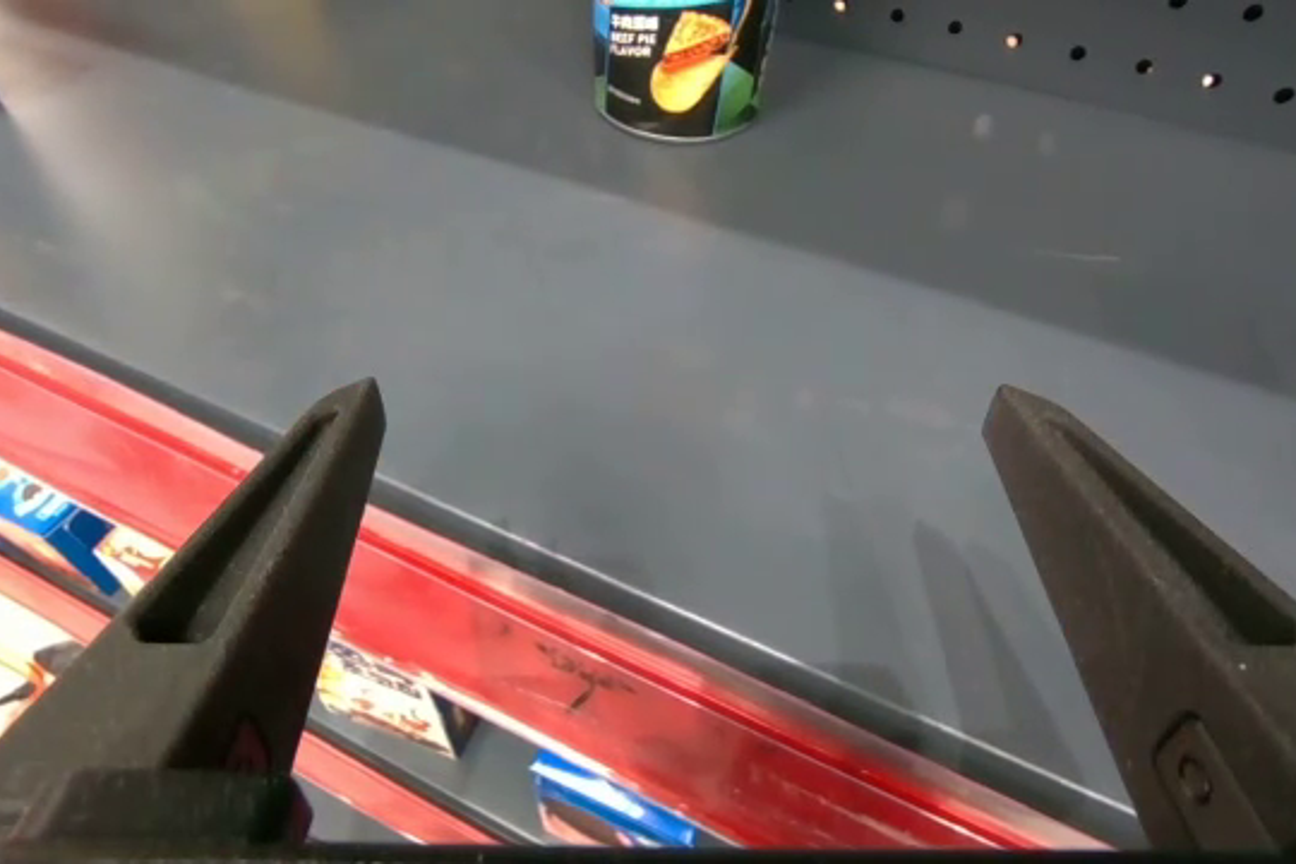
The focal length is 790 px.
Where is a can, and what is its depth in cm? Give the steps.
Pixel: (678, 46)
Opposite edges: (596, 70), (762, 70)
Span in pixels = 762 - 596 = 166 px
Real span ≈ 6.0 cm
Distance = focal length * real span / span in pixels = 790 * 6.0 / 166 = 28.6 cm
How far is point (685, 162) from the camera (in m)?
0.270
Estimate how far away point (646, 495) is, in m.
0.190
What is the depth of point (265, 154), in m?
0.272
